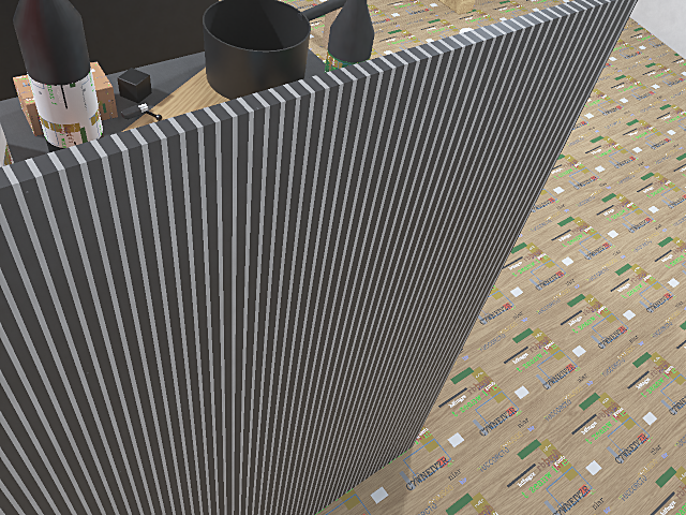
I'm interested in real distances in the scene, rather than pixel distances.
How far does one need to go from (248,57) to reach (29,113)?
37.3cm

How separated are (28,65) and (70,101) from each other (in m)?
0.070

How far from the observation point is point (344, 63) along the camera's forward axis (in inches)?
41.49

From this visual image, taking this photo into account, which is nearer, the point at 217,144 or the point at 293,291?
the point at 217,144

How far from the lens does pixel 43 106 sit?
927 mm

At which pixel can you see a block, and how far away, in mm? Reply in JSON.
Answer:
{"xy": [134, 85], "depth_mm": 1113}

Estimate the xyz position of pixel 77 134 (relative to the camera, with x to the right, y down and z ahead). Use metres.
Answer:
(-0.411, -0.190, 0.966)

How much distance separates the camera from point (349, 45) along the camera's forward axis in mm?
1028

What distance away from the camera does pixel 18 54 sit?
1402mm

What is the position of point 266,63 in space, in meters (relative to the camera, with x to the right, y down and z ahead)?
(-0.137, -0.347, 1.119)

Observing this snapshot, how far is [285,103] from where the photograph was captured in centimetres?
50.8

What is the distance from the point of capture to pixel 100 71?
1.085 meters

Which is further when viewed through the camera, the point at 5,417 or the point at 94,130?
the point at 94,130

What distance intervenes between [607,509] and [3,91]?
1.825m

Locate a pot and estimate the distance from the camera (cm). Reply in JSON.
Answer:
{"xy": [257, 33], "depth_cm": 128.0}

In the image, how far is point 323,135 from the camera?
56.5cm

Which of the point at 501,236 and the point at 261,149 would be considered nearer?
the point at 261,149

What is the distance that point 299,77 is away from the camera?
3.935 ft

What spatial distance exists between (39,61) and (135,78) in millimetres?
266
